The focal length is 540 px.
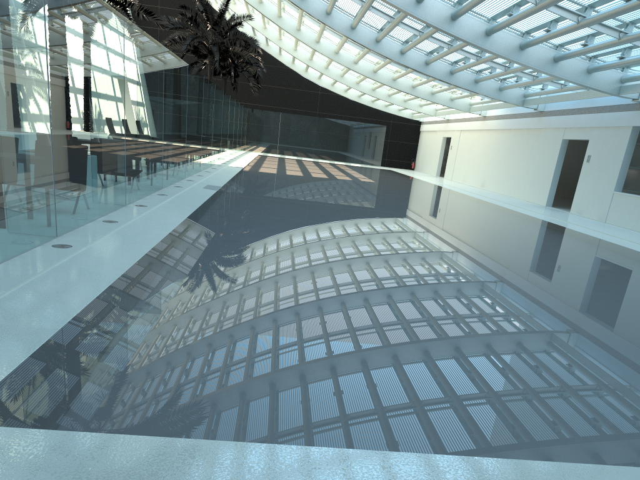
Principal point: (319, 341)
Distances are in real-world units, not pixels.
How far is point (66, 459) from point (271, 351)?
1656 mm

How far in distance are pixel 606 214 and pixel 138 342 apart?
15856mm

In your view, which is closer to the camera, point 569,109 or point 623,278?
point 623,278

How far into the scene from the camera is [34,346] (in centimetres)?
334

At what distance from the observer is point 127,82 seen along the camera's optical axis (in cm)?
819

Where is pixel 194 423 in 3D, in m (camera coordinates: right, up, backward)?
(-0.62, -0.41, -2.70)

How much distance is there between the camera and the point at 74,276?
15.7 ft

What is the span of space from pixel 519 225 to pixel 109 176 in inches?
365

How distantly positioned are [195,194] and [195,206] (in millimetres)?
1718

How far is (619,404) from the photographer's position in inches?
139

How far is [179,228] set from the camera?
7.60 m

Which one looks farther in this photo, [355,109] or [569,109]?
[355,109]

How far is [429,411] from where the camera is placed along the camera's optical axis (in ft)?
10.2

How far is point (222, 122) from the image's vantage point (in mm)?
21385

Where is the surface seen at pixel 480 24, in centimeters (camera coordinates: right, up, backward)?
(397, 785, -1348)

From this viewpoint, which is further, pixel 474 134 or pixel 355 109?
pixel 355 109

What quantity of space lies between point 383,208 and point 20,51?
9252mm

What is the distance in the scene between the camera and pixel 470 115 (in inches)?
1096

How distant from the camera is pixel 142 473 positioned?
225cm

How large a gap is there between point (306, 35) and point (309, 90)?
41.9 feet

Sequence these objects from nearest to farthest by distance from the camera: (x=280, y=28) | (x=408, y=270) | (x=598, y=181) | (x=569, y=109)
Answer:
(x=408, y=270), (x=598, y=181), (x=569, y=109), (x=280, y=28)

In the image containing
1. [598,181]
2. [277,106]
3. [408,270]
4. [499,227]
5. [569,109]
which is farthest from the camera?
[277,106]

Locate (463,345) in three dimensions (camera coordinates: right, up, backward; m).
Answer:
(1.13, -0.03, -4.28)
